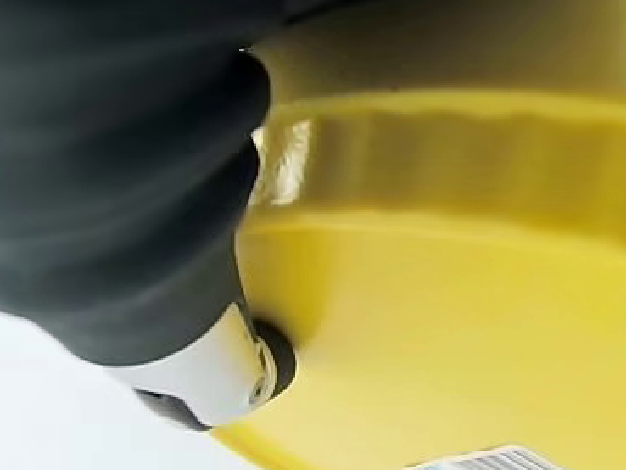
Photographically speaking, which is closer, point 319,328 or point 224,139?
point 224,139

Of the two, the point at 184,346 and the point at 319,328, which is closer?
the point at 184,346

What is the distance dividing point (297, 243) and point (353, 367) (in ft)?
0.139

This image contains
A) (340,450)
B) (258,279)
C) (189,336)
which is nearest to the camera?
(189,336)

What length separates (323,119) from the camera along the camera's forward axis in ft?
0.243

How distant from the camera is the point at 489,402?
0.369 ft

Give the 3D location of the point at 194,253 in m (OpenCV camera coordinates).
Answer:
(-0.014, 0.002, 0.066)

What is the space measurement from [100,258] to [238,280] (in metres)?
0.026

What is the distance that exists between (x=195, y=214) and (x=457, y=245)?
39 millimetres

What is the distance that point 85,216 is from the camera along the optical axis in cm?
5.5

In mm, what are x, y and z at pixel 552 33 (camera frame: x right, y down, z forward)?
(28, -24, 61)

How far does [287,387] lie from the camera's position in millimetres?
144

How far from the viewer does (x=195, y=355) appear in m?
0.083

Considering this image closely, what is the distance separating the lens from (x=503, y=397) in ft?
0.358

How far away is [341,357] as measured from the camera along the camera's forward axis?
0.123m

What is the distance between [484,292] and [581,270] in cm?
1.7

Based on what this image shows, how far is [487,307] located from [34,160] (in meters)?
0.070

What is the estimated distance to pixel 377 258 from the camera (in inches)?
3.61

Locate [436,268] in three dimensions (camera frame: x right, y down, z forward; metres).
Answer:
(0.021, 0.006, 0.087)

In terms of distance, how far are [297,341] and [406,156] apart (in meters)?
0.072

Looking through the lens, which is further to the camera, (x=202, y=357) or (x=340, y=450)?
(x=340, y=450)

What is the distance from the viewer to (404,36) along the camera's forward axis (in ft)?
0.232

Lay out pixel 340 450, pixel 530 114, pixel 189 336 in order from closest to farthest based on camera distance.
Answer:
pixel 530 114, pixel 189 336, pixel 340 450
